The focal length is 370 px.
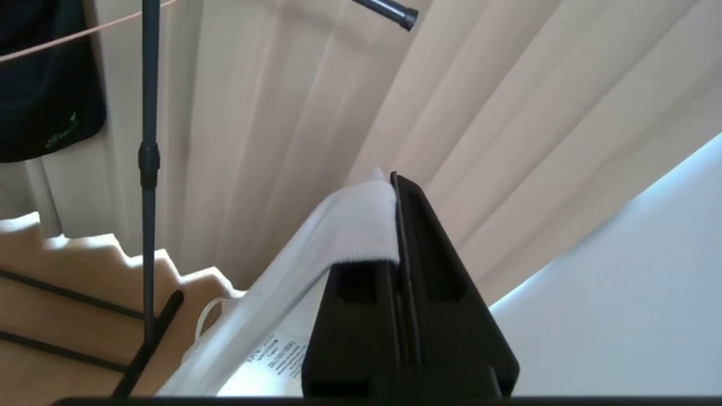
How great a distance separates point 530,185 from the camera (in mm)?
804

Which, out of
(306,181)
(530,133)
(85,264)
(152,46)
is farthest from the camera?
(85,264)

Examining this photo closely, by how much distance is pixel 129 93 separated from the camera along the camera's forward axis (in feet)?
2.863

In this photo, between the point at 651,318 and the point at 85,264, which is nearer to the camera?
the point at 651,318

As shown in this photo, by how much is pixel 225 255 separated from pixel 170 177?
1.215ft

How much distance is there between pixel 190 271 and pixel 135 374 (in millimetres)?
373

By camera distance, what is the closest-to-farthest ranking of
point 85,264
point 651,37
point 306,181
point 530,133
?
point 651,37
point 530,133
point 306,181
point 85,264

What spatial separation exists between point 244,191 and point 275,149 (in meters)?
0.217

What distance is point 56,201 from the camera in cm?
112.0

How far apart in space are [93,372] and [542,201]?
1.322 metres

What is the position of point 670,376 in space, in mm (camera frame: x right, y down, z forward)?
(533, 291, 625)

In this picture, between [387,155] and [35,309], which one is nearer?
[387,155]

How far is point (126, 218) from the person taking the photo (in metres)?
1.168

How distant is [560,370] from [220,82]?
1003 millimetres

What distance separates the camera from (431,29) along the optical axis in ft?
2.096

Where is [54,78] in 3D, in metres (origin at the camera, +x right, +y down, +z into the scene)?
(-0.576, -0.242, 0.681)

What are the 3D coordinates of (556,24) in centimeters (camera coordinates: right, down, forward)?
(32.1, -29.8, 59.3)

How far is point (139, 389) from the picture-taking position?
1072 millimetres

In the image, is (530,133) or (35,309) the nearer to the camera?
(530,133)

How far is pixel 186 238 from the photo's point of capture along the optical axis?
118.9 centimetres

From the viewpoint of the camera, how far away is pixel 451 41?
64.6 cm

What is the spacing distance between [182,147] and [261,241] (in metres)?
0.371

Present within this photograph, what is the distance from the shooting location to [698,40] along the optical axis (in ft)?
1.861
